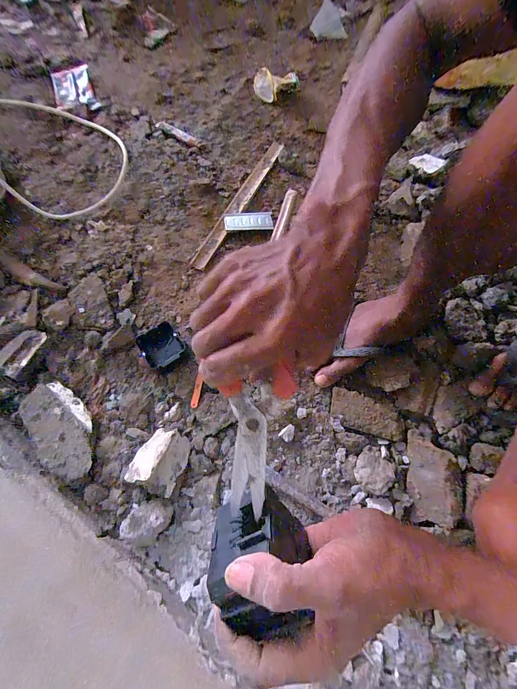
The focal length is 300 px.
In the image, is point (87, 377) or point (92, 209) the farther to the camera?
point (92, 209)

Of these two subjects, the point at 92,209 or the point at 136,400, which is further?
the point at 92,209

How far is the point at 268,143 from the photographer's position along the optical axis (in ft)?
2.276

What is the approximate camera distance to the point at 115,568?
1.213 feet

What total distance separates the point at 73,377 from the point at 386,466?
1.748 feet

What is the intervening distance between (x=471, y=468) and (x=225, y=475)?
390 mm

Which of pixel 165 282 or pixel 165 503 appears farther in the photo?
pixel 165 282

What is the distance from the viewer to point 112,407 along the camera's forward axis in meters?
0.499

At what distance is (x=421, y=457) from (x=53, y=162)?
2.938 ft

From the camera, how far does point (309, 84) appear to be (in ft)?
2.401

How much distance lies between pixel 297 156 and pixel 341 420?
59.1cm

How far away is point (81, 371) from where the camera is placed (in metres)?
0.518

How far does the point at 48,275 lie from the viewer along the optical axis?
0.565 metres

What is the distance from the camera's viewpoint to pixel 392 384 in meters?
0.519

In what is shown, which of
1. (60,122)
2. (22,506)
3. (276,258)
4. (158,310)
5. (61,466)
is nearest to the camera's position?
(276,258)

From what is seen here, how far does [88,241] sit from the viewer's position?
60.0 centimetres

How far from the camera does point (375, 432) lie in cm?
49.2

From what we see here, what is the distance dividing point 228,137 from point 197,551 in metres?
0.805

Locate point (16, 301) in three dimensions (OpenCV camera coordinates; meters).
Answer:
(-0.442, -0.079, 0.547)

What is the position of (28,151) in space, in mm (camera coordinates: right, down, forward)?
(-482, -405, 629)

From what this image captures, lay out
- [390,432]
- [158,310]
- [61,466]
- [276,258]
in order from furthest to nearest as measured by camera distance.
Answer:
1. [158,310]
2. [390,432]
3. [61,466]
4. [276,258]

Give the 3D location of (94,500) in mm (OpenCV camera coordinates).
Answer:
(-240, 229, 440)

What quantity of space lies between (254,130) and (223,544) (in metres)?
0.799
